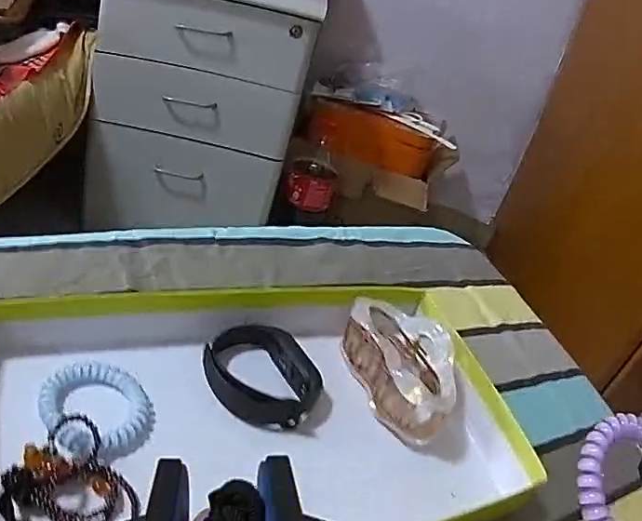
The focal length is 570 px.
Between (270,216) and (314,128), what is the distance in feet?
0.703

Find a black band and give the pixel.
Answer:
(266,377)

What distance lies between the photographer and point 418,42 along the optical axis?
1.365m

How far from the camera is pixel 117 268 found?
342 millimetres

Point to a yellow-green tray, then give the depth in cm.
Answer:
[517, 437], 29.0 cm

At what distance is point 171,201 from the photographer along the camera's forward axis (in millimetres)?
1118

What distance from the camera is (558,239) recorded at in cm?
116.4

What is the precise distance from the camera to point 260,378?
1.001 ft

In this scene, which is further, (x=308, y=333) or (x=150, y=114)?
(x=150, y=114)

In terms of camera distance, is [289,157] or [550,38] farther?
[550,38]

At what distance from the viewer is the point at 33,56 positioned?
863mm

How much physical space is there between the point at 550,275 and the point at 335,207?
1.668 ft

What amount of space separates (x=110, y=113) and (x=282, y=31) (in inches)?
14.17

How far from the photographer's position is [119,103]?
39.21 inches

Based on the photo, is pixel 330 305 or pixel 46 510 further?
pixel 330 305

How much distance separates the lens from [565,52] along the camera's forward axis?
1.333 metres

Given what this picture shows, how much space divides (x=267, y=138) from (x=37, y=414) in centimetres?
85.5

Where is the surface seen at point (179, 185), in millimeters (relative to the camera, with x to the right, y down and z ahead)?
(-275, -150, 1097)

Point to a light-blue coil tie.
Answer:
[96,407]

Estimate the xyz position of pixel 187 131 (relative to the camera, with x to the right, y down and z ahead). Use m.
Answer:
(-0.242, -0.244, 1.031)
